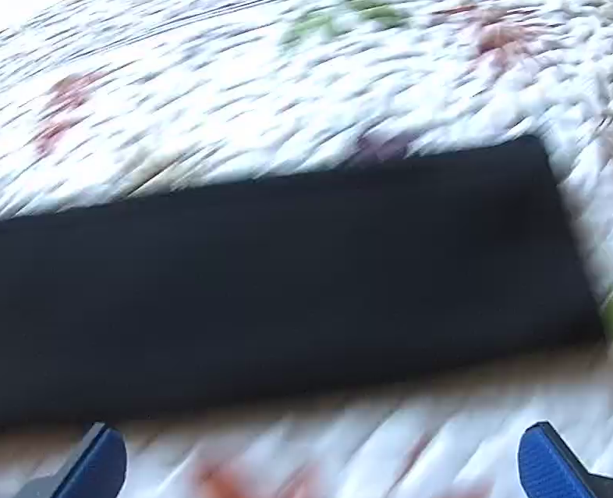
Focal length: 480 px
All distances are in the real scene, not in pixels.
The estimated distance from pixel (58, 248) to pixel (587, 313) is twenty-six centimetres.
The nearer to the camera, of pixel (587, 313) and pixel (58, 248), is pixel (587, 313).
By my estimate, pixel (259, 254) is twenty-one centimetres from the camera.
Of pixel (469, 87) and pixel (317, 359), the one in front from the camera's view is pixel (317, 359).
